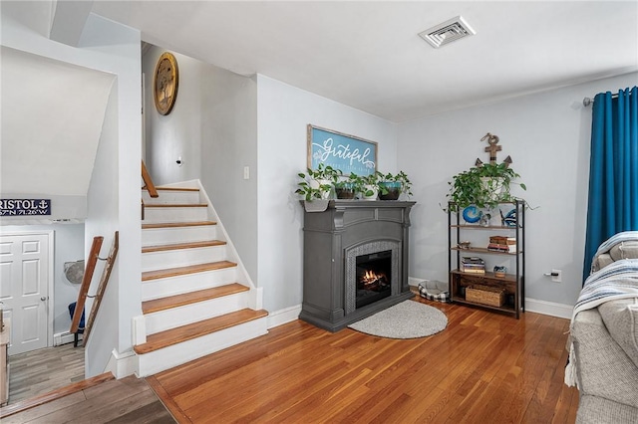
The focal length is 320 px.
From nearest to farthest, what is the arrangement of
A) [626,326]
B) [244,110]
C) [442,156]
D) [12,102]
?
1. [626,326]
2. [12,102]
3. [244,110]
4. [442,156]

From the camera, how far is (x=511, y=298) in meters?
3.50

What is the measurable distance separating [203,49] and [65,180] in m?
1.89

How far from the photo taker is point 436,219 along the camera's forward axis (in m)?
4.21

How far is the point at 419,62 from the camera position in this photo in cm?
262

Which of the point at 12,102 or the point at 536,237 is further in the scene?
the point at 536,237

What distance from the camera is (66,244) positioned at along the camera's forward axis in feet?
17.8

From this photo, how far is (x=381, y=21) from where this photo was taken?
2033 millimetres

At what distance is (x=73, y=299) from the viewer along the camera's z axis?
220 inches

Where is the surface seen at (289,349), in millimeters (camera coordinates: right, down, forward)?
(-238, 1116, 2553)

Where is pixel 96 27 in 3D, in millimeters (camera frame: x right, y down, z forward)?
(-1429, -1186, 2025)

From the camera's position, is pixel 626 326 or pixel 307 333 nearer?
pixel 626 326

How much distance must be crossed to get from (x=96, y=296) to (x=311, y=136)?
240 cm

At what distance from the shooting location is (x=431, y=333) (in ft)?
9.21

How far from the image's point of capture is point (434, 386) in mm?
2027

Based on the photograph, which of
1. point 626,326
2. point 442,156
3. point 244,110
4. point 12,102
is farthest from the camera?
point 442,156

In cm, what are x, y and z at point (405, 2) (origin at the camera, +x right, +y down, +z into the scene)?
(50, -122, 184)

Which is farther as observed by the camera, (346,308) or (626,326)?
(346,308)

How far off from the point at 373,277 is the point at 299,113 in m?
1.95

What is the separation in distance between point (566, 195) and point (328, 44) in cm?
285

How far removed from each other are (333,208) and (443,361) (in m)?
1.51

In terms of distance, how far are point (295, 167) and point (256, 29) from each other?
4.44 ft

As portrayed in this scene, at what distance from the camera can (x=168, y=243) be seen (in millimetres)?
3150
